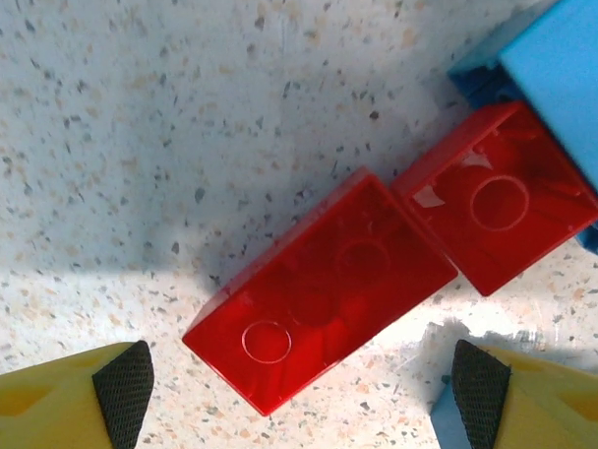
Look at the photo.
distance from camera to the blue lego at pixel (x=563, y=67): 69 millimetres
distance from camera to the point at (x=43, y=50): 104 millimetres
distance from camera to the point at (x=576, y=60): 68 millimetres
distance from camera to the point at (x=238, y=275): 115 millimetres
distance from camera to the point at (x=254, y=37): 99 millimetres
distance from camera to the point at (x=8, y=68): 106 millimetres
